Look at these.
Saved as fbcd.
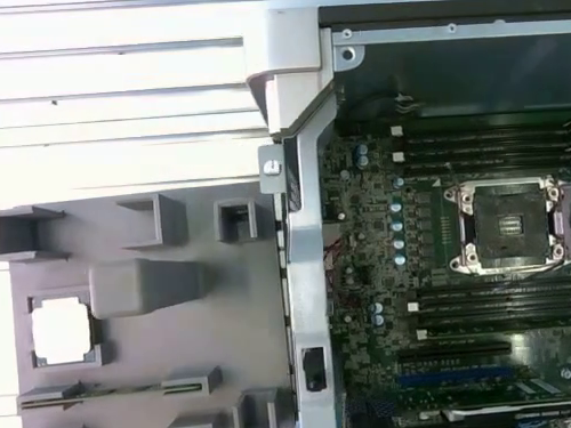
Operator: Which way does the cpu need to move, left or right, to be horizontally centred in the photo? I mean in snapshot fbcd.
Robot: right
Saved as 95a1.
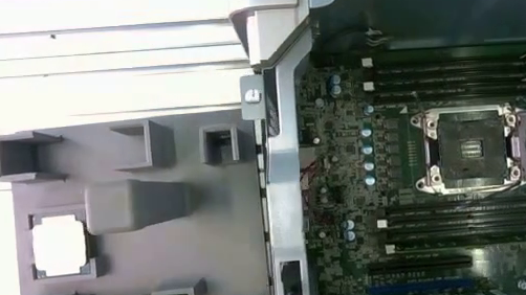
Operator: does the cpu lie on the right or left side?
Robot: left
